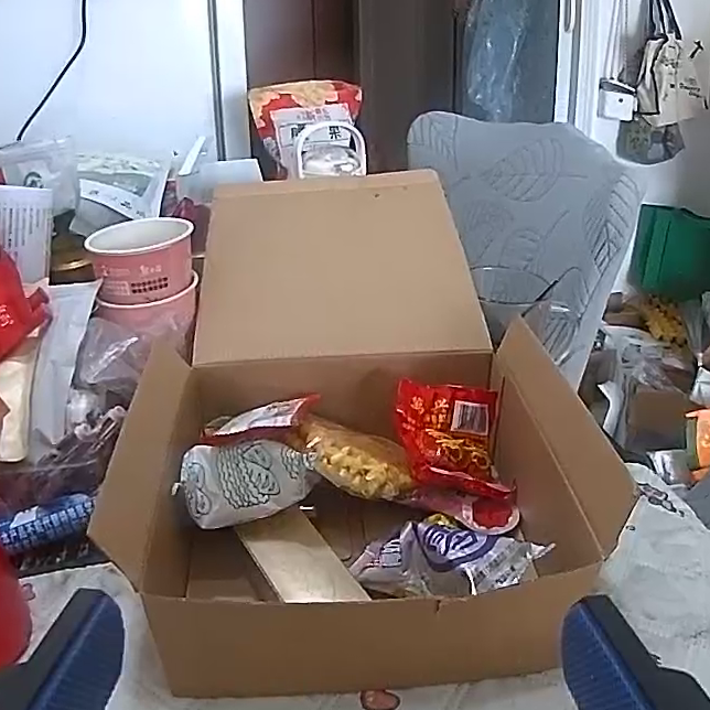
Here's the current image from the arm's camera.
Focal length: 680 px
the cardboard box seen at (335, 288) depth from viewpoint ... 22 inches.
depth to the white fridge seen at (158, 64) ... 36 inches.
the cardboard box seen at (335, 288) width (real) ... 11 inches.
